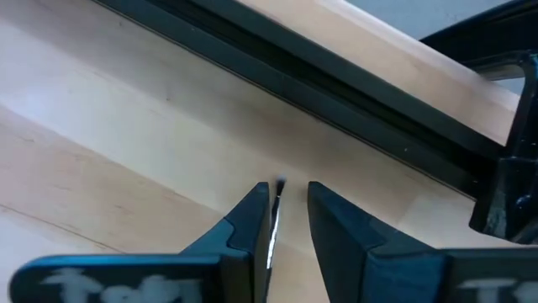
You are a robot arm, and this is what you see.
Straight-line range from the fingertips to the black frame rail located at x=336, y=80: 1.8 inches.
